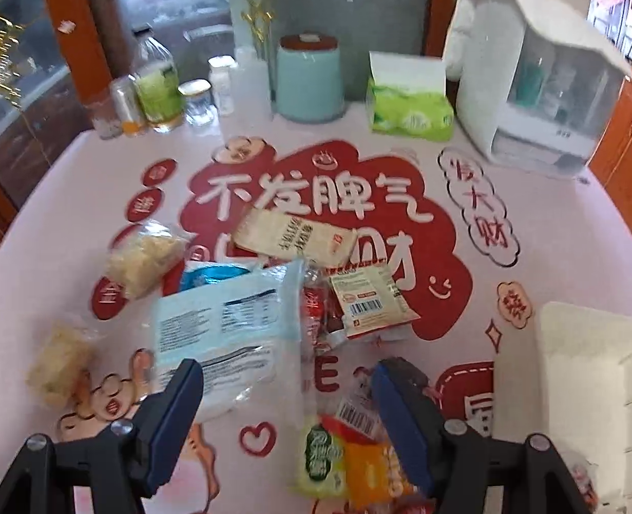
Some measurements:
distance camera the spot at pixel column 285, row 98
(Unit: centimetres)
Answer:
44.5 cm from the camera.
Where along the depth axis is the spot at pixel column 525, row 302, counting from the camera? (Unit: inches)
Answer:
Its depth is about 11.3 in.
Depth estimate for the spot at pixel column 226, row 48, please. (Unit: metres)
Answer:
About 0.447 m.
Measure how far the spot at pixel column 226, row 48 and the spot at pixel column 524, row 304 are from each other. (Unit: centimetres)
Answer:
Looks like 58.3 cm.
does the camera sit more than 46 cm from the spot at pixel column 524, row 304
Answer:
No
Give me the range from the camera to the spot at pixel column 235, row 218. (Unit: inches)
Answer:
Close to 13.6 in.
